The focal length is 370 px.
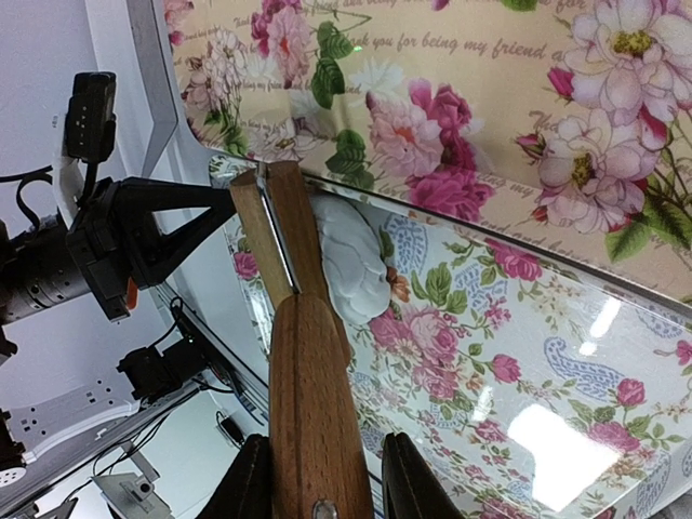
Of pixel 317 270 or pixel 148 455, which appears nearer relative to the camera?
pixel 317 270

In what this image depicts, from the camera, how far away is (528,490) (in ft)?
0.532

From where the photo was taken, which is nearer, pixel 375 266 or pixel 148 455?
pixel 375 266

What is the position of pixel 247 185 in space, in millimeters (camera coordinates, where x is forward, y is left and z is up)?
(136, 34, 28)

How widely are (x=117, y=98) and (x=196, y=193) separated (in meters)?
0.234

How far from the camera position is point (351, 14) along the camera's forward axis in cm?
11.4

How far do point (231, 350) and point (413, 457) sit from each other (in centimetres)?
43.1

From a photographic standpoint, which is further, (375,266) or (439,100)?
(375,266)

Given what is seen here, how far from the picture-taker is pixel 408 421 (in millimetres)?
215

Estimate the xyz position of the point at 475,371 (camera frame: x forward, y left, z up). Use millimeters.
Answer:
(148, -59, -48)

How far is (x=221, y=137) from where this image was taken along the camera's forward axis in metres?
0.212

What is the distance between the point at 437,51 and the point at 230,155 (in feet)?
0.479

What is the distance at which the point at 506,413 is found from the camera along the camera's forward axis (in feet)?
0.480

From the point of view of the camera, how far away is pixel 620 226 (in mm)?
81

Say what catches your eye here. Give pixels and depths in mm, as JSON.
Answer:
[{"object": "dough", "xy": [351, 260], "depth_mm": 159}]

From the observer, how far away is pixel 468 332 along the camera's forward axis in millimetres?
142

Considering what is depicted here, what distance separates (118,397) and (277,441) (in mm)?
482

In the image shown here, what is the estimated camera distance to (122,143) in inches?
15.35
